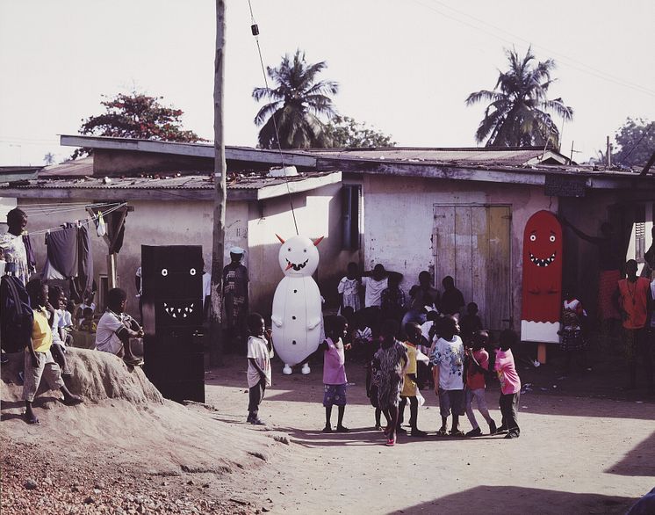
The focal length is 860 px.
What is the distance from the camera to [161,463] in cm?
764

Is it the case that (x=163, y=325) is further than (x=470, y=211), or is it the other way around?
(x=470, y=211)

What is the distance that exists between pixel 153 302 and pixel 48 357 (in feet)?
9.83

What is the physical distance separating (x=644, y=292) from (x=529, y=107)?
98.7 ft

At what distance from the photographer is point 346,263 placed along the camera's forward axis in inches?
826

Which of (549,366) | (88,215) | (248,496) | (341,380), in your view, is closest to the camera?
(248,496)

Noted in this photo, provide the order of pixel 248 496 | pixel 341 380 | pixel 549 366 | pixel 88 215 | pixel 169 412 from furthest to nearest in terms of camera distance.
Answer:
1. pixel 88 215
2. pixel 549 366
3. pixel 341 380
4. pixel 169 412
5. pixel 248 496

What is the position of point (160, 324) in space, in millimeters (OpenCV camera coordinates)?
(-2113, 849, 10844)

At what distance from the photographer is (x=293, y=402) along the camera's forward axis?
40.8 ft

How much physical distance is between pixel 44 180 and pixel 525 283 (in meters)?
11.8

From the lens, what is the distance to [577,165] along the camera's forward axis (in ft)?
62.8

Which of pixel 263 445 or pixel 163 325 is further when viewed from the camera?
pixel 163 325

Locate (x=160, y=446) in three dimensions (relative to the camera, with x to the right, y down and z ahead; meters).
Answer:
(-1.55, 1.76, 7.97)

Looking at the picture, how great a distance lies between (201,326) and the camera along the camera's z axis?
36.3ft

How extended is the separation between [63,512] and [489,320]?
10.4 meters

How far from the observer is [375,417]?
1100cm

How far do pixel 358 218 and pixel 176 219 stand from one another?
5.34m

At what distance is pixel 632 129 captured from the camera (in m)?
68.4

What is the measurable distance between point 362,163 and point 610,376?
5807 millimetres

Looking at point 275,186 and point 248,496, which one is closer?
point 248,496

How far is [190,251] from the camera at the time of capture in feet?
36.3

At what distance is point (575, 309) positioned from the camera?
14.0 m

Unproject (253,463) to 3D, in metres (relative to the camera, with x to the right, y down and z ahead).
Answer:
(-0.72, 2.01, 8.36)
